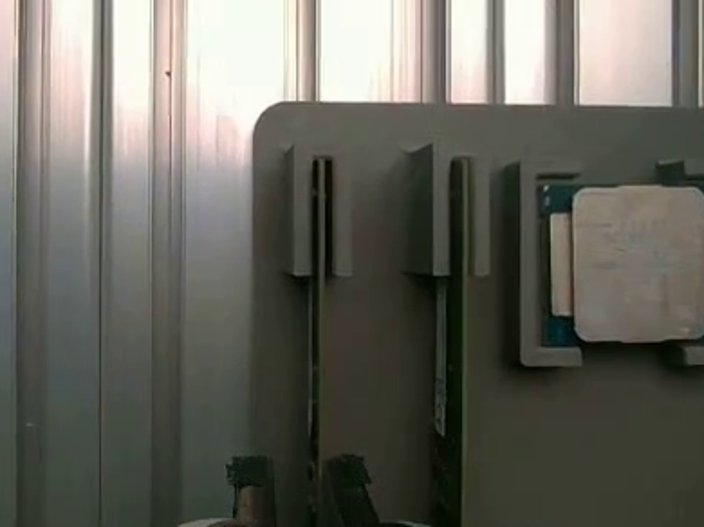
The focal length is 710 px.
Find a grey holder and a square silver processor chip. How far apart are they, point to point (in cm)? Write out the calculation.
Grey holder: pixel (379, 394), depth: about 20.5 cm
Square silver processor chip: pixel (632, 264), depth: about 19.4 cm
Difference in the image plane: about 7.8 cm
Depth difference = 20.5 - 19.4 = 1.1 cm
Total distance = sqrt(difference in the image plane^2 + depth difference^2) = sqrt(7.8^2 + 1.1^2) = 7.9 cm
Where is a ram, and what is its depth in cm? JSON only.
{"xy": [314, 320], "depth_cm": 18.7}
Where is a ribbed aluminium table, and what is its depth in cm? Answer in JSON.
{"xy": [37, 213], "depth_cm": 21.0}
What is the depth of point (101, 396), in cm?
20.9
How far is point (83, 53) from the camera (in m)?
0.21
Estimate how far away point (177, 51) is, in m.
0.21
